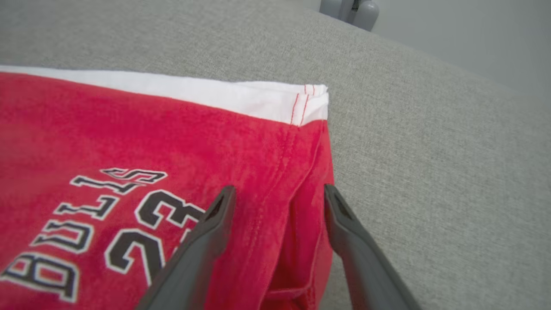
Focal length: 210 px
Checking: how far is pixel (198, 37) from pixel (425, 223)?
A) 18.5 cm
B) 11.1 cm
A) 18.5 cm
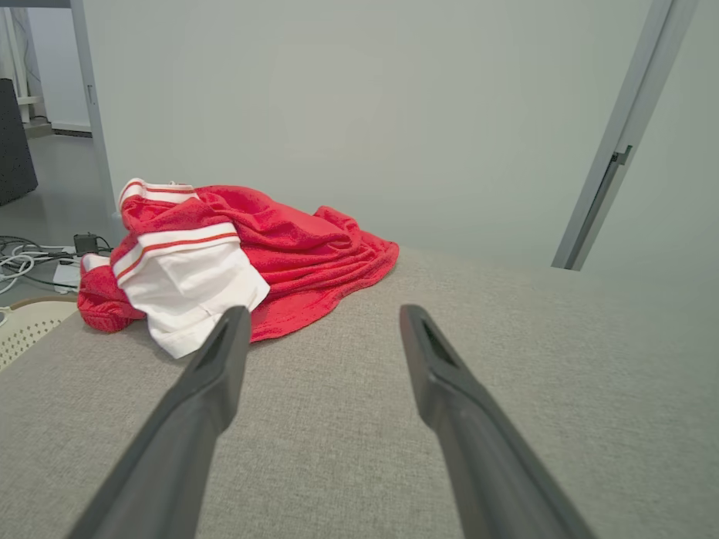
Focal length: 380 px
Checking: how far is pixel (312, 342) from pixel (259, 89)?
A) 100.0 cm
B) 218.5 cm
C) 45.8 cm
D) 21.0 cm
C) 45.8 cm
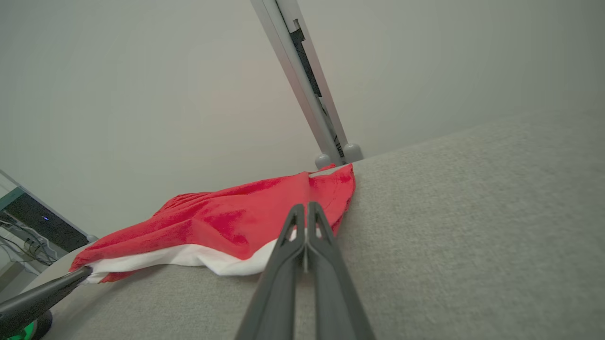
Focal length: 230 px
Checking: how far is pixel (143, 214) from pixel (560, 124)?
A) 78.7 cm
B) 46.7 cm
A) 78.7 cm
